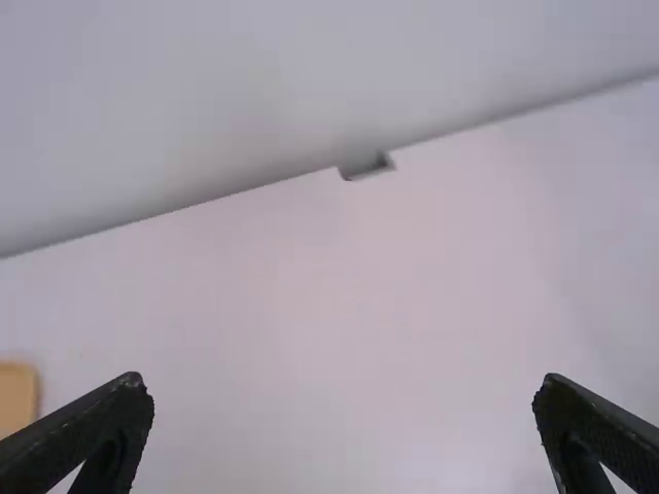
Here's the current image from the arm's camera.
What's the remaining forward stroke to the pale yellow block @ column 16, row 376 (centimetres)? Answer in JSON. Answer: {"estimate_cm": 19.4}
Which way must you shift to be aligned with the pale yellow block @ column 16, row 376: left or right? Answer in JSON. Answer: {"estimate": "left"}
